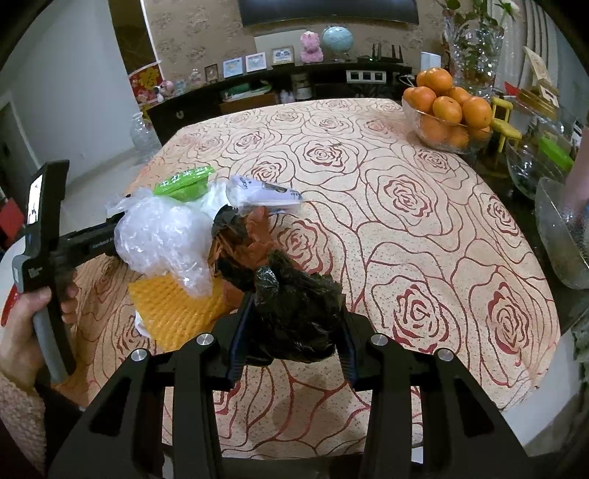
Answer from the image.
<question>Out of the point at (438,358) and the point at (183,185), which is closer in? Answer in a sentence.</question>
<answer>The nearer one is the point at (438,358).</answer>
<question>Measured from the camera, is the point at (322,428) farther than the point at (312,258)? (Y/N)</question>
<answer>N.</answer>
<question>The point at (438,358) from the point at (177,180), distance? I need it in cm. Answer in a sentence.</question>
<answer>They're about 22.7 centimetres apart.</answer>
